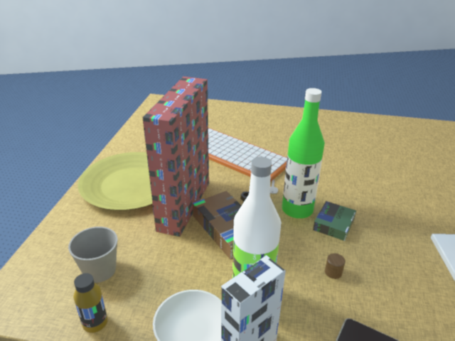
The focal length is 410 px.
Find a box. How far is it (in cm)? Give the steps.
Location: (178, 153)
Edges: (174, 85), (177, 236)
Span in the image = √((177 − 174)² + (236 − 85)²) = 151 px
Real span ≈ 32.4 cm
Distance = focal length × real span / span in the image = 410 × 32.4 / 151 = 88.0 cm
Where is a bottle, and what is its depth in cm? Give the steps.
Location: (256, 221)
Edges: (235, 217), (279, 218)
Span in the image = √((279 − 235)² + (218 − 217)²) = 44 px
Real span ≈ 7.0 cm
Distance = focal length × real span / span in the image = 410 × 7.0 / 44 = 65.2 cm
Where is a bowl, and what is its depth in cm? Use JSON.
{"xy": [188, 317], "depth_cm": 72.6}
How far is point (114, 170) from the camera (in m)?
1.103
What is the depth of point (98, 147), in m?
2.695
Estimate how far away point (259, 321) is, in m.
0.615
